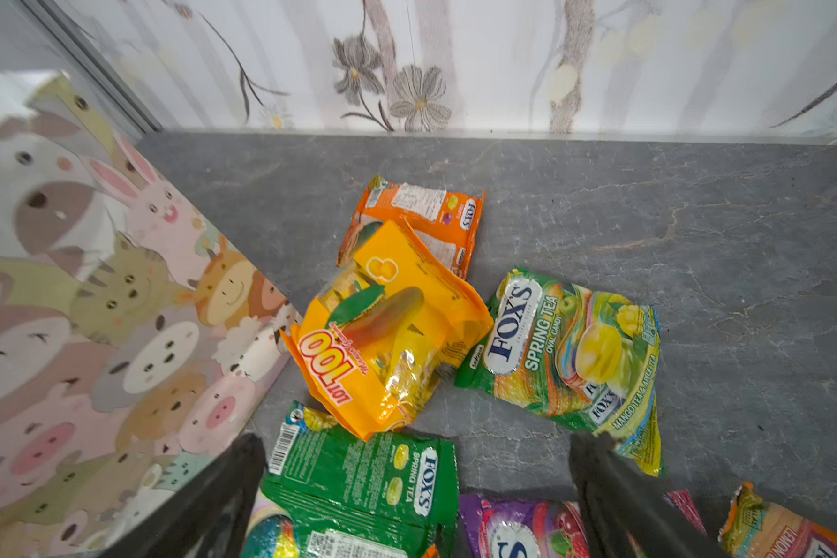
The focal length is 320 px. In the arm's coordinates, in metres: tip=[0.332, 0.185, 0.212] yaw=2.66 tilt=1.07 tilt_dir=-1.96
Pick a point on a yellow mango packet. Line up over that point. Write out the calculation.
Yellow mango packet: at (390, 329)
Going straight down, the gripper lands at: (453, 481)
Error right in the picture ≈ -0.041 m
Error up in the picture ≈ 0.102 m
Picture right, in the arm's axes = (cos(yaw), sin(yaw)) = (cos(2.66), sin(2.66)) = (-0.886, 0.463)
Picture up, in the arm's axes = (-sin(yaw), cos(yaw)) = (-0.463, -0.886)
Move = error right × picture right + error up × picture up = -0.041 × (-0.886, 0.463) + 0.102 × (-0.463, -0.886) = (-0.011, -0.109) m
New position = tip + move = (0.332, 0.185) + (-0.011, -0.109) = (0.321, 0.076) m
Length of the move = √((-0.011)² + (-0.109)²) = 0.110 m
Already lined up (within 0.02 m)? 0.110 ≥ 0.02, so no
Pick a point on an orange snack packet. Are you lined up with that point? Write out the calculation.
Orange snack packet: at (443, 214)
Going straight down, the gripper lands at: (453, 481)
Error right in the picture ≈ 0.011 m (as if seen from straight overhead; perspective puts the point's pixel left of the landing spot)
Error up in the picture ≈ 0.258 m
Picture right, in the arm's axes = (cos(yaw), sin(yaw)) = (cos(2.66), sin(2.66)) = (-0.886, 0.463)
Picture up, in the arm's axes = (-sin(yaw), cos(yaw)) = (-0.463, -0.886)
Move = error right × picture right + error up × picture up = 0.011 × (-0.886, 0.463) + 0.258 × (-0.463, -0.886) = (-0.129, -0.223) m
New position = tip + move = (0.332, 0.185) + (-0.129, -0.223) = (0.203, -0.038) m
Length of the move = √((-0.129)² + (-0.223)²) = 0.258 m
Lined up (within 0.02 m)? 0.258 ≥ 0.02, so no
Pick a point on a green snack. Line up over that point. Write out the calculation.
Green snack: at (368, 497)
Going straight down, the gripper lands at: (453, 481)
Error right in the picture ≈ -0.066 m
Error up in the picture ≈ -0.009 m
Picture right, in the arm's axes = (cos(yaw), sin(yaw)) = (cos(2.66), sin(2.66)) = (-0.886, 0.463)
Picture up, in the arm's axes = (-sin(yaw), cos(yaw)) = (-0.463, -0.886)
Move = error right × picture right + error up × picture up = -0.066 × (-0.886, 0.463) + (-0.009) × (-0.463, -0.886) = (0.063, -0.023) m
New position = tip + move = (0.332, 0.185) + (0.063, -0.023) = (0.395, 0.162) m
Length of the move = √(0.063² + (-0.023)²) = 0.067 m
Already lined up (within 0.02 m)? 0.067 ≥ 0.02, so no
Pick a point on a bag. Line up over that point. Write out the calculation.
Bag: at (565, 358)
Going straight down, the gripper lands at: (453, 481)
Error right in the picture ≈ 0.101 m
Error up in the picture ≈ 0.080 m
Picture right, in the arm's axes = (cos(yaw), sin(yaw)) = (cos(2.66), sin(2.66)) = (-0.886, 0.463)
Picture up, in the arm's axes = (-sin(yaw), cos(yaw)) = (-0.463, -0.886)
Move = error right × picture right + error up × picture up = 0.101 × (-0.886, 0.463) + 0.080 × (-0.463, -0.886) = (-0.127, -0.024) m
New position = tip + move = (0.332, 0.185) + (-0.127, -0.024) = (0.205, 0.161) m
Length of the move = √((-0.127)² + (-0.024)²) = 0.129 m
Already lined up (within 0.02 m)? 0.129 ≥ 0.02, so no
